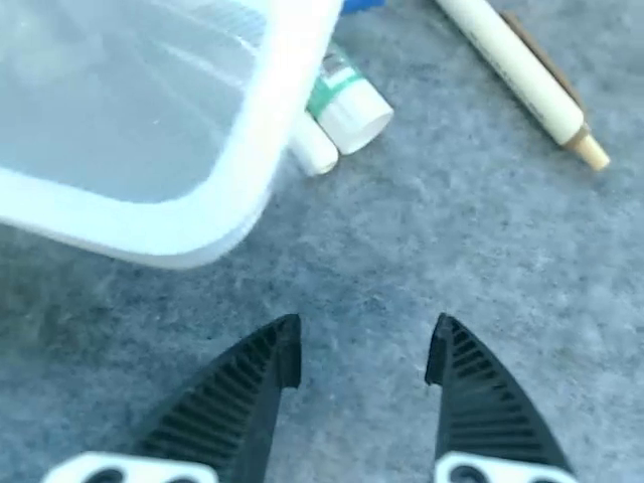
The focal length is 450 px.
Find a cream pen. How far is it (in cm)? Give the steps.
Location: (522, 76)
Opposite edges: (511, 91), (549, 59)
Size in the image = √((549 − 511)² + (91 − 59)²) = 50 px
Physical size ≈ 1.5 cm
Distance from the camera = focal length × physical size / size in the image = 450 × 1.5 / 50 = 13.5 cm
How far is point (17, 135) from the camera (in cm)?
13.4
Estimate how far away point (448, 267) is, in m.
0.138
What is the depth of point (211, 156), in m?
0.137
